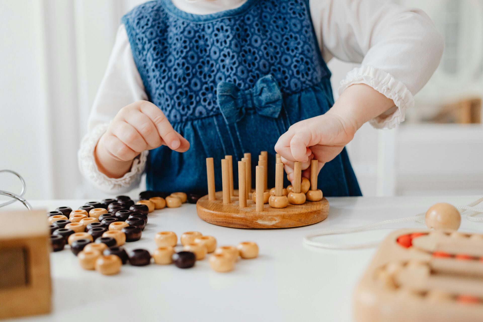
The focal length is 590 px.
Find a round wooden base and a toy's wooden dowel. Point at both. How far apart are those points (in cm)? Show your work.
Round wooden base: pixel (260, 217), depth ≈ 58.5 cm
Toy's wooden dowel: pixel (242, 184), depth ≈ 61.1 cm
Offset across the image ≈ 3.7 cm
Depth offset = 61.1 - 58.5 = 2.6 cm
Distance = √(offset across the image² + depth offset²) = √(3.7² + 2.6²) = 4.5 cm
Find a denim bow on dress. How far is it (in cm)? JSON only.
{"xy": [249, 99], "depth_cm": 77.5}
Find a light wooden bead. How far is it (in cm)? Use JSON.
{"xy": [443, 216], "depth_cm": 53.7}
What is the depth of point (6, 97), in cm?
102.5
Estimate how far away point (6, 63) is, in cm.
102.1
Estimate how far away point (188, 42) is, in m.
0.794
